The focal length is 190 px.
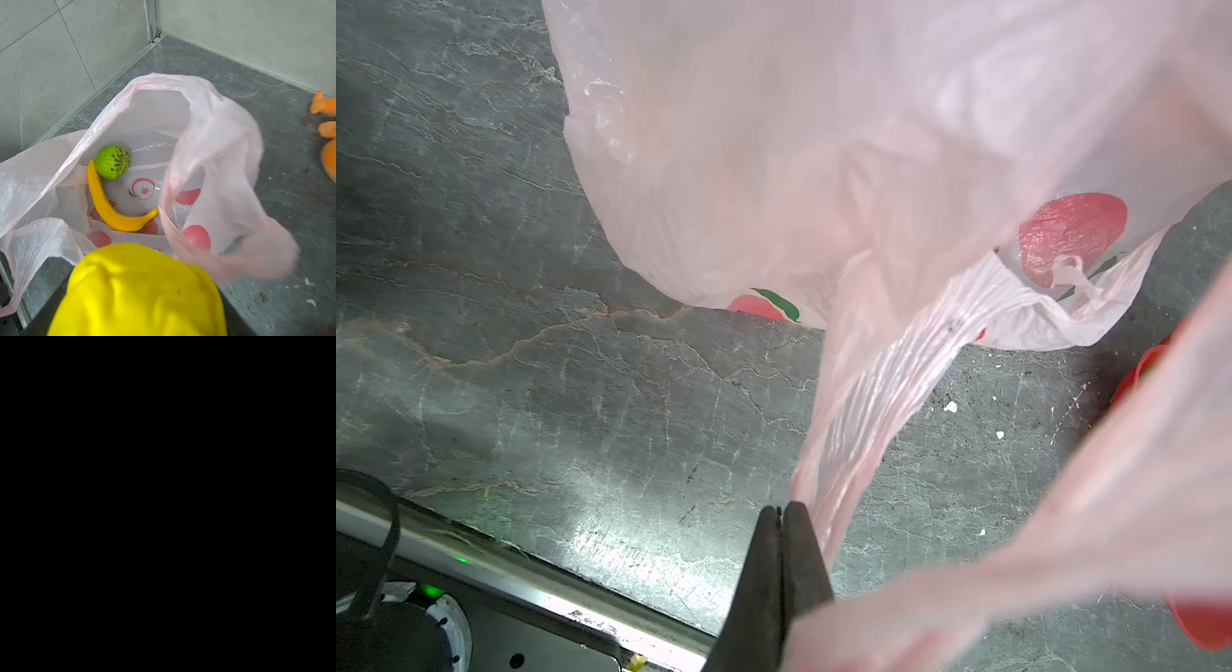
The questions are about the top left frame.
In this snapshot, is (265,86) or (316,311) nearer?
(316,311)

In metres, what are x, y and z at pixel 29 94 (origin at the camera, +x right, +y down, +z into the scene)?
(-0.373, -0.186, 0.457)

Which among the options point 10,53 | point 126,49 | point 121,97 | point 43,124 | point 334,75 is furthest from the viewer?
point 126,49

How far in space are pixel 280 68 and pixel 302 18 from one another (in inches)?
3.88

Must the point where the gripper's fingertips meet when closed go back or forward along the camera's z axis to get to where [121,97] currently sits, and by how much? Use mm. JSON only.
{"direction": "forward", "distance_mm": 35}

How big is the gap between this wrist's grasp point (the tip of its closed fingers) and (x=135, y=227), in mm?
263

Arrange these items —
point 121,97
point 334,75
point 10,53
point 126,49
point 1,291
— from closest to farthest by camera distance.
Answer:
point 121,97 < point 1,291 < point 10,53 < point 334,75 < point 126,49

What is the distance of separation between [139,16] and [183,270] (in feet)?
2.38

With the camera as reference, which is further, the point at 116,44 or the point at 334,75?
the point at 116,44

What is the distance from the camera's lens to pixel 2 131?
0.45 m

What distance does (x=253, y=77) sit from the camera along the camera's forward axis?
1.657 ft

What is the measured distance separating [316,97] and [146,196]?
0.41 m

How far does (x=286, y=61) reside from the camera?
1.598 feet

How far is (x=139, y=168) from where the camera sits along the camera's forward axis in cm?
42.0

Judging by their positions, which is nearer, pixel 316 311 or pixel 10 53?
pixel 316 311

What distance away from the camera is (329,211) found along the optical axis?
0.36m

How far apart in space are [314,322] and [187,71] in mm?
535

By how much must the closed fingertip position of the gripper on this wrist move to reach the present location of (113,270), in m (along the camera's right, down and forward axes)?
(-0.002, -0.021, -0.037)

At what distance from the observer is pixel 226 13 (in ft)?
1.63

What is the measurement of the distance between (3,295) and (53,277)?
0.16 m

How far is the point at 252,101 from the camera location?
473 millimetres

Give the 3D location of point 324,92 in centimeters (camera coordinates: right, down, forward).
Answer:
(34.5, -15.9, 48.0)

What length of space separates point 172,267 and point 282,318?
33.5 centimetres

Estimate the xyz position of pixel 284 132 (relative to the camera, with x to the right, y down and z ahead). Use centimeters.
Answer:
(23.8, -7.0, 43.2)

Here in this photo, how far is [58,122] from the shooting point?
1.845 feet

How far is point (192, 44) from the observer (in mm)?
586

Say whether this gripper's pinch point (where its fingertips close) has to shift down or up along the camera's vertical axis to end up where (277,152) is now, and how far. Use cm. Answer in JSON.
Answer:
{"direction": "up", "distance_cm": 8.0}
